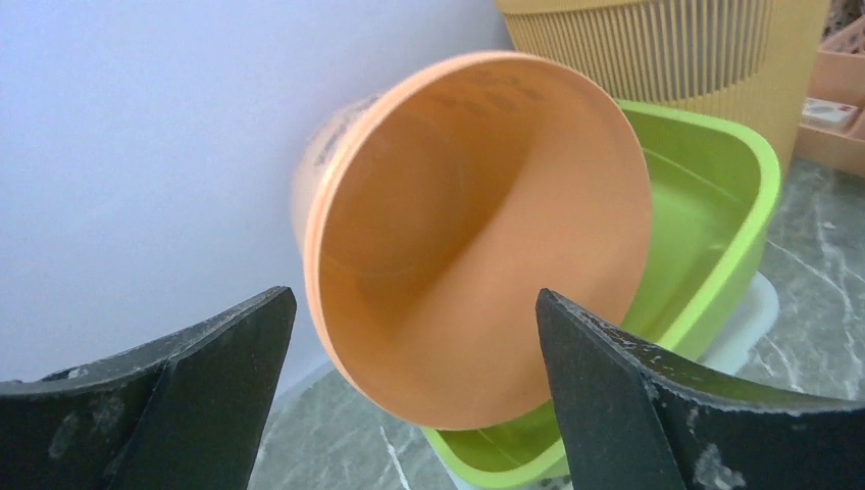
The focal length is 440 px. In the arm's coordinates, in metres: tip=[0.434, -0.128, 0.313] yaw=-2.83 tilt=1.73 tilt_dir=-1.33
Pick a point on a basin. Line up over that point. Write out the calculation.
Basin: at (713, 205)
Going straight down, the gripper lands at: (535, 465)
Offset right in the image: about 0.155 m
Offset up in the image: about 0.155 m
Image right, in the arm's axes = (cos(yaw), sin(yaw)) = (cos(-2.83), sin(-2.83)) = (-0.952, -0.307)
Image up, in the arm's axes = (-sin(yaw), cos(yaw)) = (0.307, -0.952)
Move = offset right * image right + offset up * image up = 0.155 * (-0.952, -0.307) + 0.155 * (0.307, -0.952) = (-0.100, -0.195) m
New position = tip + move = (0.434, -0.128) + (-0.100, -0.195) = (0.334, -0.323) m
Distance to move = sqrt((-0.100)^2 + (-0.195)^2) = 0.219 m
Lined up to begin with (within 0.02 m)? 0.219 >= 0.02, so no
